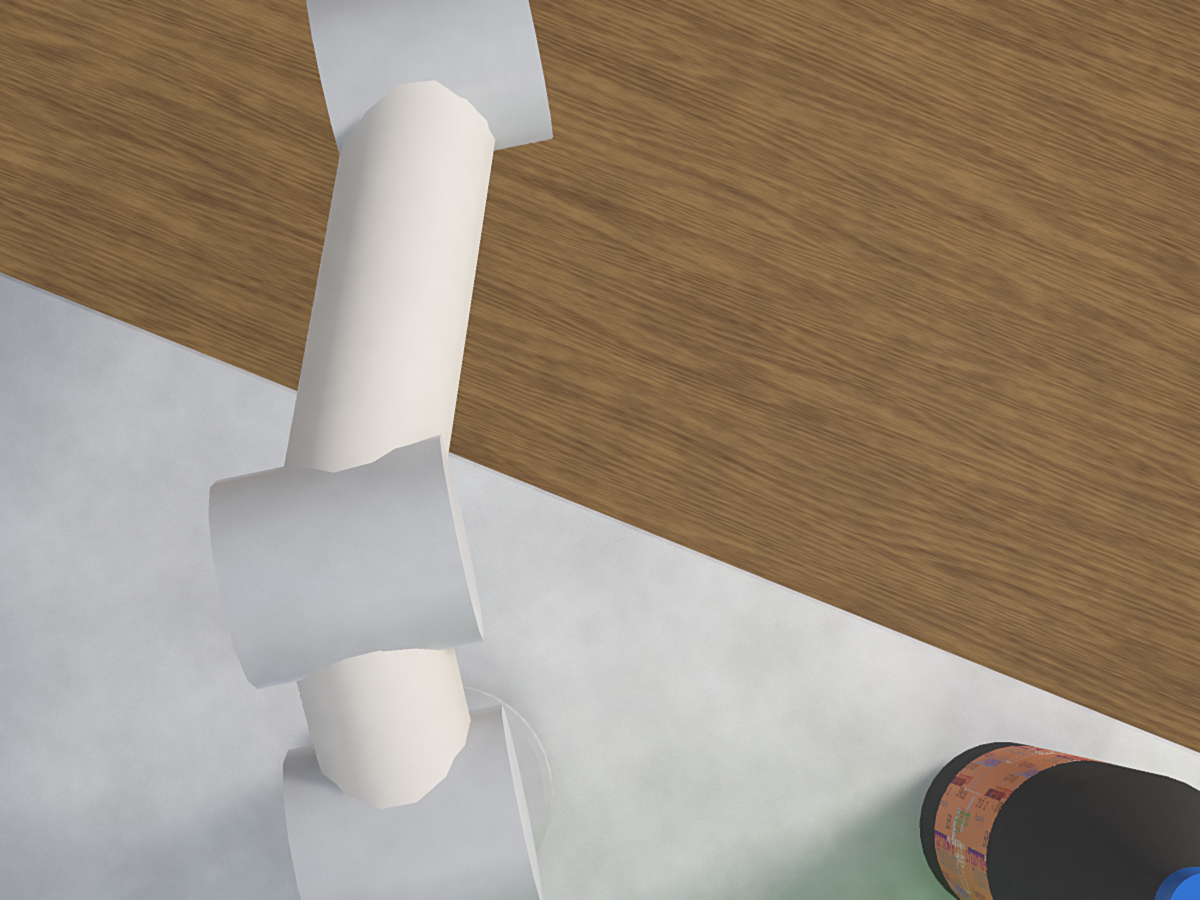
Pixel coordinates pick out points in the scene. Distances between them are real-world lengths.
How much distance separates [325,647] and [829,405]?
1241 millimetres

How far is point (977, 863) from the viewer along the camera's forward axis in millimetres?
821

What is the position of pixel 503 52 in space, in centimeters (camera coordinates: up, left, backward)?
(16.4, 4.0, -77.3)

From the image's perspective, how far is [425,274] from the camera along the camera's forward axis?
749 millimetres

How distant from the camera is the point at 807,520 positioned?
1885mm

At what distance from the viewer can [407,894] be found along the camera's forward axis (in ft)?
2.415

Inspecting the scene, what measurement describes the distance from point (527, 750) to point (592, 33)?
3.820 ft

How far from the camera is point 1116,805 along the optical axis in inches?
28.13

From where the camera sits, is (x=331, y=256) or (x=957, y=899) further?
(x=957, y=899)

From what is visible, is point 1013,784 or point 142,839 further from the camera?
point 142,839

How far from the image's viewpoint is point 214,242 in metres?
1.906

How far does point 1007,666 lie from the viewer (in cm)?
187.3

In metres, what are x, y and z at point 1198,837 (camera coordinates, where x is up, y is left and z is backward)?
(-0.144, -0.222, -0.694)

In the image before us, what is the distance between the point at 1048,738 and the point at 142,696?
1.532 ft

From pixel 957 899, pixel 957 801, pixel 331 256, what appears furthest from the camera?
pixel 957 899

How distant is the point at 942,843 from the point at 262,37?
1.305 meters

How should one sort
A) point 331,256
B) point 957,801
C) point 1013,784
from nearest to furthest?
point 331,256
point 1013,784
point 957,801

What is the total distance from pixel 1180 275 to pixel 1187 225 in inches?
2.09

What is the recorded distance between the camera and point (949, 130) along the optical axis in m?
1.929

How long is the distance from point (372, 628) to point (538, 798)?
0.247 metres

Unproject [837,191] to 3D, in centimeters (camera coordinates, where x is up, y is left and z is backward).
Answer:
(26.6, -24.4, -192.0)

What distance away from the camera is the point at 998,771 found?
2.821 feet
